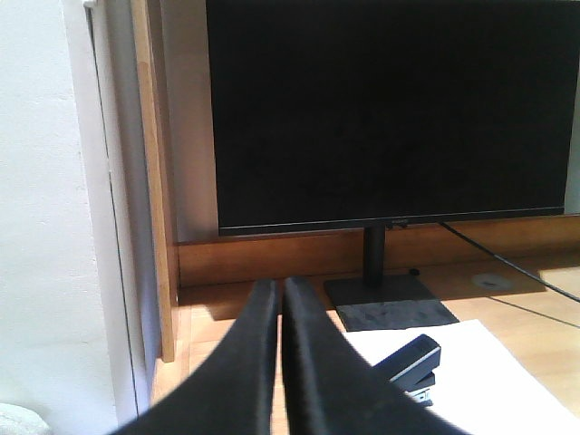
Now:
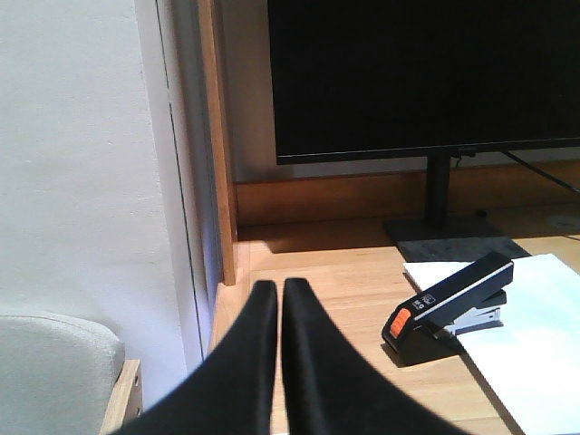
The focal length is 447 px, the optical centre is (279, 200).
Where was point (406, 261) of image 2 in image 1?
[346, 330]
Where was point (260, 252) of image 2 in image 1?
[201, 319]
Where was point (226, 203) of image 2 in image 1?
[166, 280]
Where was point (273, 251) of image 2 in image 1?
[214, 318]
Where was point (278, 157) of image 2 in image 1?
[221, 226]
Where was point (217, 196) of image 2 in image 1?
[156, 273]
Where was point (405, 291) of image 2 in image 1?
hidden
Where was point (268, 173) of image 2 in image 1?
[211, 234]
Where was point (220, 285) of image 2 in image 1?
[158, 362]
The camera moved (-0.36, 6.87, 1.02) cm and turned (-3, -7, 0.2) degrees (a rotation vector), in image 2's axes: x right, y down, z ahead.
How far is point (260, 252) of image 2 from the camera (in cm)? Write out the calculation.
Match in image 1: (201, 319)
Lens distortion: small
Without the rotation = (201, 319) rotated by (3, 7, -0.2) degrees = (257, 293)
Parallax in y = 293 - 252 = 41 px
Pixels from centre = 293 - 200 = 93 px
Depth = (focal length * move down - pixels from centre * move ahead) / parallax = (447 * 6.87 - 93 * 1.02) / 41 = (3070.89 - 94.86) / 41 = 2976.03 / 41 = 72.6 cm
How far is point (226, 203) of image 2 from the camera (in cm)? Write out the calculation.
Match in image 1: (166, 280)
Lens distortion: small
Without the rotation = (166, 280) rotated by (3, 7, -0.2) degrees = (224, 255)
Parallax in y = 255 - 203 = 52 px
Pixels from centre = 255 - 200 = 55 px
Depth = (focal length * move down - pixels from centre * move ahead) / parallax = (447 * 6.87 - 55 * 1.02) / 52 = (3070.89 - 56.1) / 52 = 3014.79 / 52 = 58.0 cm
